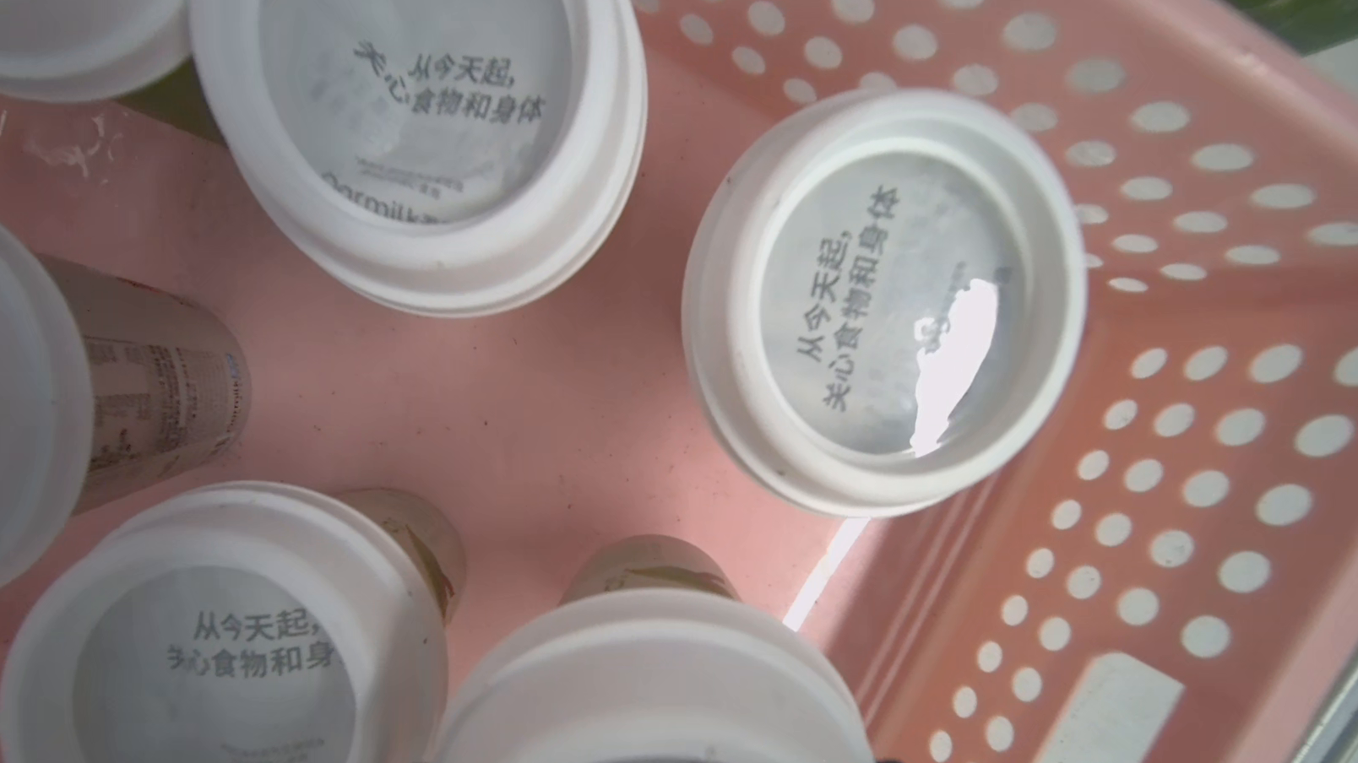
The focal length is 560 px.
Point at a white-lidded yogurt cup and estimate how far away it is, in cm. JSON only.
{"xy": [884, 280], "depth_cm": 10.5}
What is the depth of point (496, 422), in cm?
17.4
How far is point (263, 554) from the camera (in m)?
0.100
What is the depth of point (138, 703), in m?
0.103
